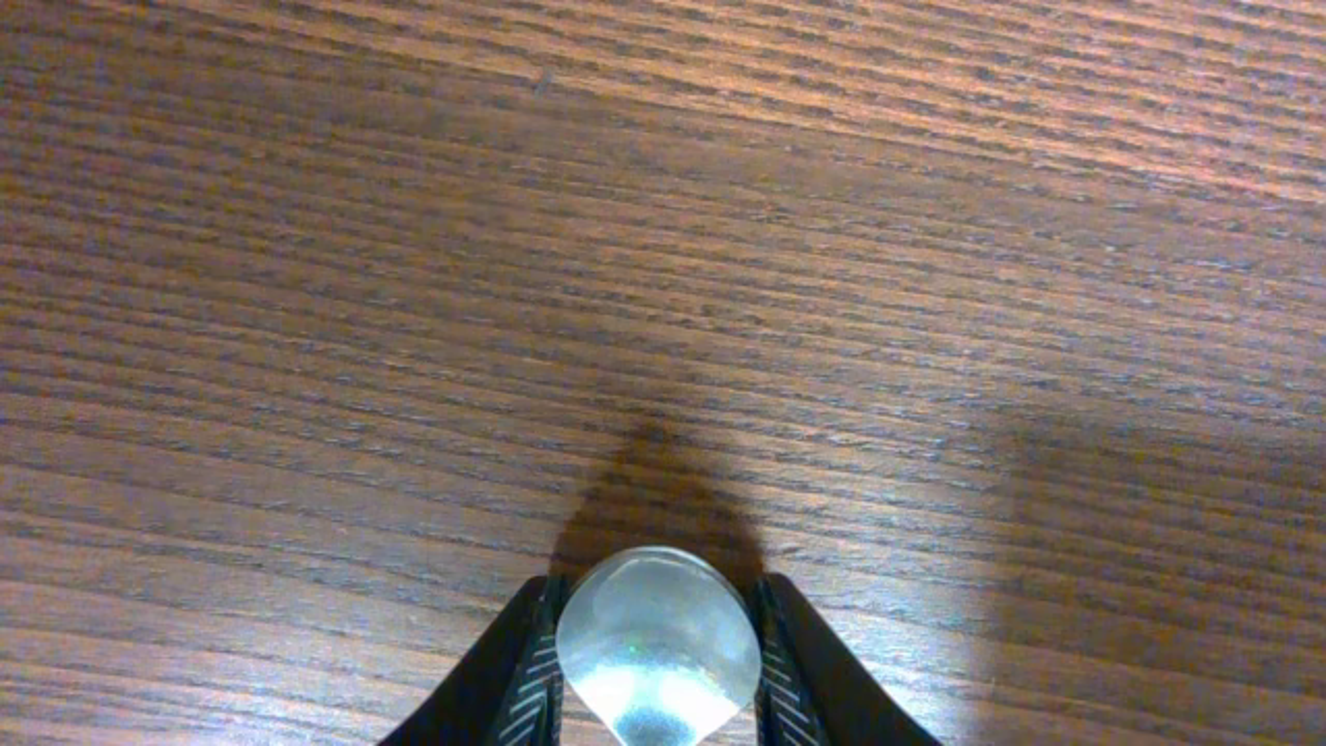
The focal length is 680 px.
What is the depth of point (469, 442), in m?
0.10
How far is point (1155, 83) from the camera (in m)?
0.09
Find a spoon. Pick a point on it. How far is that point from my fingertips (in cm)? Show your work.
Where the fingertips would meet: pixel (658, 612), depth ≈ 9.5 cm
Spoon: pixel (655, 633), depth ≈ 8.6 cm
Ahead = object depth − fingertip depth = 8.6 − 9.5 = -0.9 cm
Right of the fingertips ≈ 0.0 cm
Down from the fingertips ≈ -0.1 cm
Distance = √(ahead² + right² + down²) = √((-0.9)² + 0.0² + (-0.1)²) = 0.9 cm
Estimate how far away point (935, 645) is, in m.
0.10
